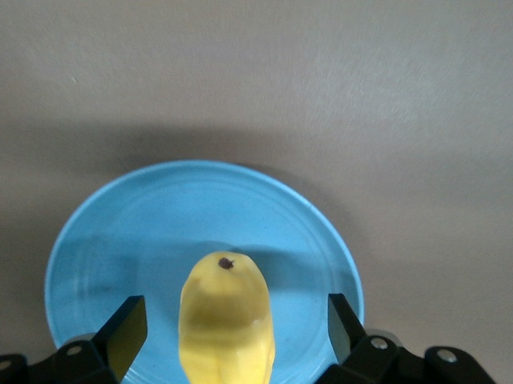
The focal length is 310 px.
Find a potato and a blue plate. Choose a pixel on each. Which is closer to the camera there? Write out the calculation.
Potato: at (228, 320), depth ≈ 14.4 cm
Blue plate: at (128, 240), depth ≈ 19.6 cm
Depths: 14.4 < 19.6
Closer: potato
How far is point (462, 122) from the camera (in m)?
0.181
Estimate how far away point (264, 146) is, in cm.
18.9
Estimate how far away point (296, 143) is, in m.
0.187
